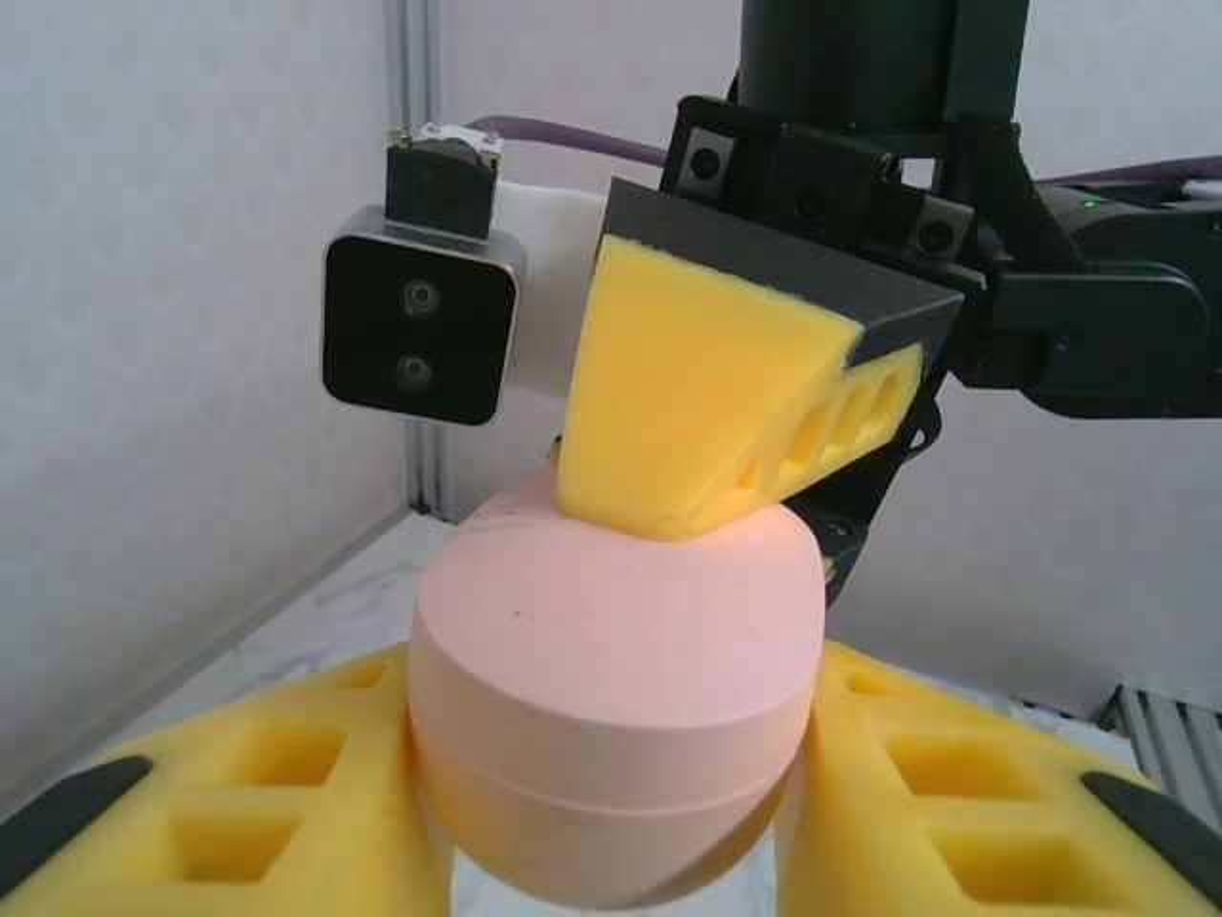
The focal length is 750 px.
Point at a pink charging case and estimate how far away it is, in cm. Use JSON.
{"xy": [613, 682], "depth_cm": 6.3}
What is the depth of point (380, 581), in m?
0.711
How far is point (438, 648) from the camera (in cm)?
6.7
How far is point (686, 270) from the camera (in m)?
0.088
